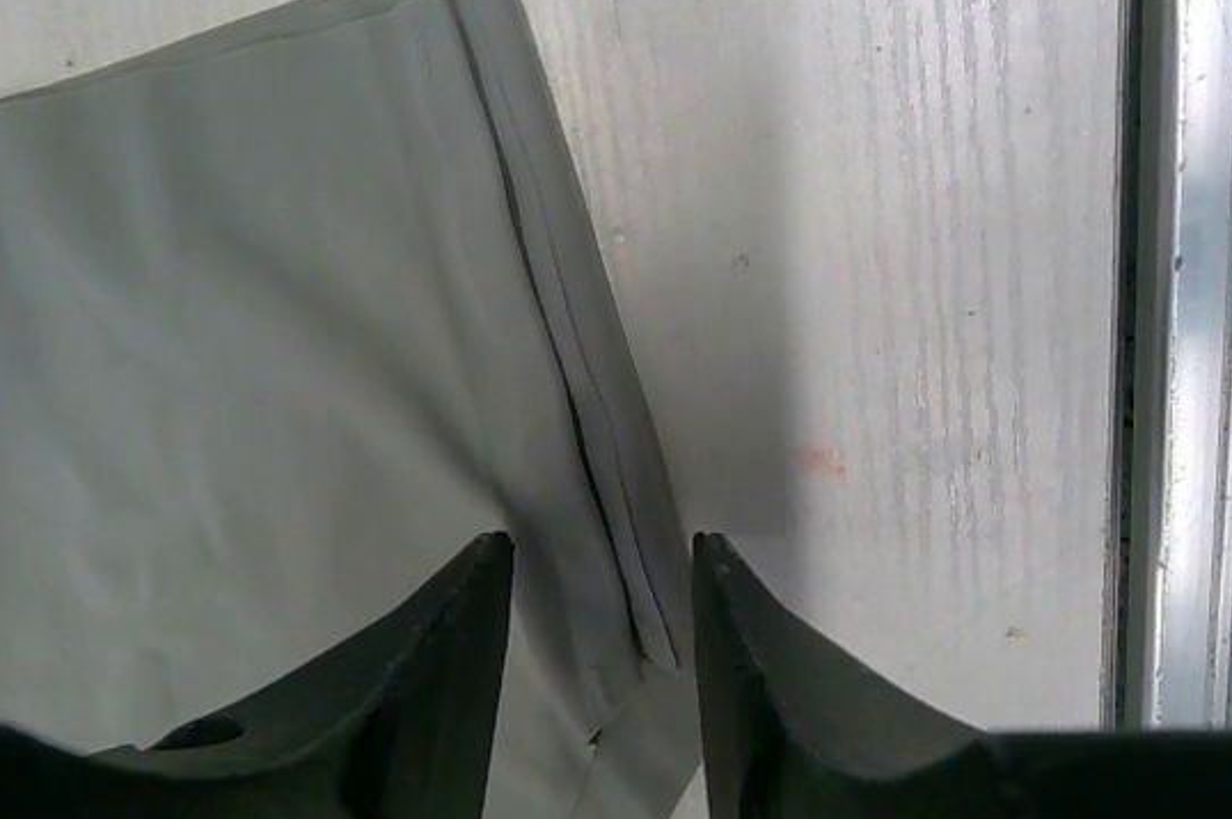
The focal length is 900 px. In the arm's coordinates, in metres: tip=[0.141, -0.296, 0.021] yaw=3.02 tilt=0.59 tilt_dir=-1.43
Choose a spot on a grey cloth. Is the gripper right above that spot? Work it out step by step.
Grey cloth: at (264, 332)
Spot straight below the gripper: (619, 515)
Error right in the image ≈ -0.064 m
Error up in the image ≈ 0.030 m
Image right, in the arm's axes = (cos(yaw), sin(yaw)) = (cos(3.02), sin(3.02)) = (-0.993, 0.121)
Image up, in the arm's axes = (-sin(yaw), cos(yaw)) = (-0.121, -0.993)
Move = error right × image right + error up × image up = -0.064 × (-0.993, 0.121) + 0.030 × (-0.121, -0.993) = (0.060, -0.038) m
Target = tip + move = (0.141, -0.296) + (0.060, -0.038) = (0.201, -0.334) m
Distance to move = √(0.060² + (-0.038)²) = 0.071 m
Lined up (within 0.02 m)? 0.071 ≥ 0.02, so no
